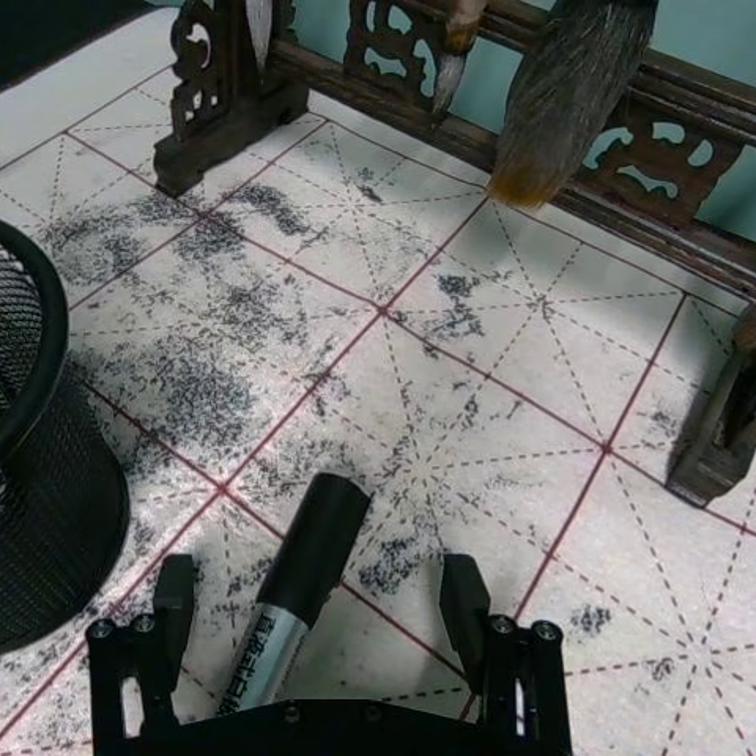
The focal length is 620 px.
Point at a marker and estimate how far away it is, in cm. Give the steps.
Pixel: (312, 558)
Endpoints: (262, 587), (318, 613)
Apparent size = sqrt((318 - 262)**2 + (613 - 587)**2) = 62 px
Actual size ~ 1.8 cm
Distance = focal length * actual size / apparent size = 620 * 1.8 / 62 = 18.0 cm
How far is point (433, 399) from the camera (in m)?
0.236
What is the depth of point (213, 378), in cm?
23.6
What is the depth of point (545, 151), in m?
0.189
